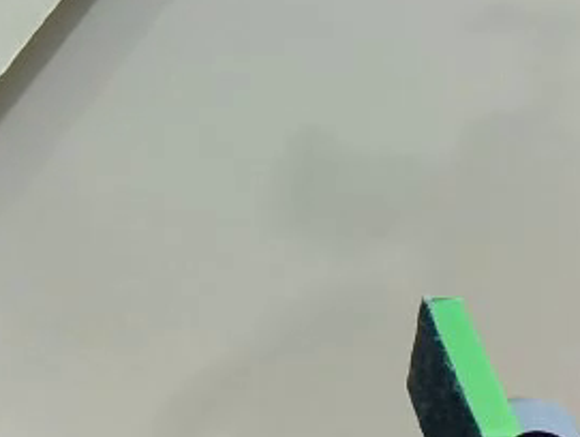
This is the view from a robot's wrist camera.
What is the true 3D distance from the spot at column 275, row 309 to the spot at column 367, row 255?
0.05 m
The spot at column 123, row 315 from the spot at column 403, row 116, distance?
0.17 m
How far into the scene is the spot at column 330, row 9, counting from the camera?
0.37 m
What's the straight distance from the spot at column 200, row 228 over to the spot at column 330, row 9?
0.13 m
